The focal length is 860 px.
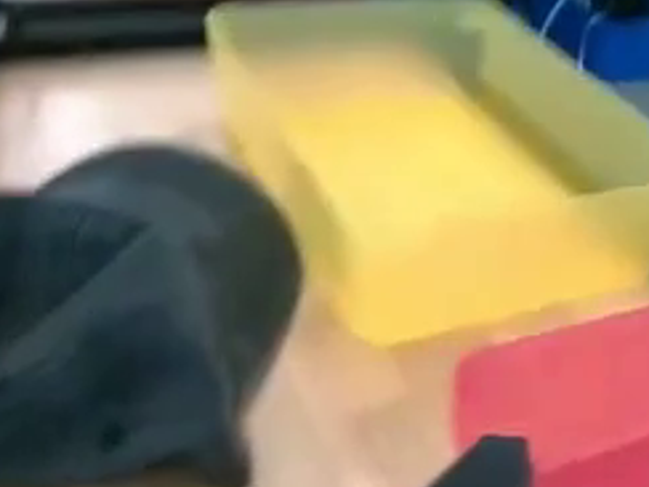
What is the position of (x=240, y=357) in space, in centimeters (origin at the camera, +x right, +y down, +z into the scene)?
(-3.2, 4.8, 37.5)

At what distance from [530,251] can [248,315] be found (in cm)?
12.8

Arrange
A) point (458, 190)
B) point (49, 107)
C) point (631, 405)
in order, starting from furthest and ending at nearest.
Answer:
point (49, 107) > point (458, 190) > point (631, 405)

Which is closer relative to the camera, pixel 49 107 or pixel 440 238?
pixel 440 238

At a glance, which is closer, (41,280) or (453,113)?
(41,280)

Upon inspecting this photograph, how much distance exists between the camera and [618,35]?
108.56 inches

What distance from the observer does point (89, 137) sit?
0.559 meters

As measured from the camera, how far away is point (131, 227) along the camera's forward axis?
1.258 feet

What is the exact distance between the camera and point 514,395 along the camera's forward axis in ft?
0.990

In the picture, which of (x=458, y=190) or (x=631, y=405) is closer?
(x=631, y=405)

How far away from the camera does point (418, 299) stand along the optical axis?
383mm

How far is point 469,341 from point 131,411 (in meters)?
0.154

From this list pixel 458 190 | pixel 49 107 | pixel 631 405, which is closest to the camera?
pixel 631 405

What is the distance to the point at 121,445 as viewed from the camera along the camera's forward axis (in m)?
0.316

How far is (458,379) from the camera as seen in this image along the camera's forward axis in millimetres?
283

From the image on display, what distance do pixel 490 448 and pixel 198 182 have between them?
362 millimetres

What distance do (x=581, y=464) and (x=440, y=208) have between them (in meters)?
0.195

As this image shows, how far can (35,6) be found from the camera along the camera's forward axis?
2.229 ft

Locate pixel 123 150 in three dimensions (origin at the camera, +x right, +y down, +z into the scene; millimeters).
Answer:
(-96, -45, 472)

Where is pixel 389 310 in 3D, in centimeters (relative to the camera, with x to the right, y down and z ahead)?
(3.0, 2.9, 38.2)

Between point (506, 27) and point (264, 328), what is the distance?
11.10 inches

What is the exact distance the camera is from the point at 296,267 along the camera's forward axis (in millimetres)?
437

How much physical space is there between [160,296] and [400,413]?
10.6 cm
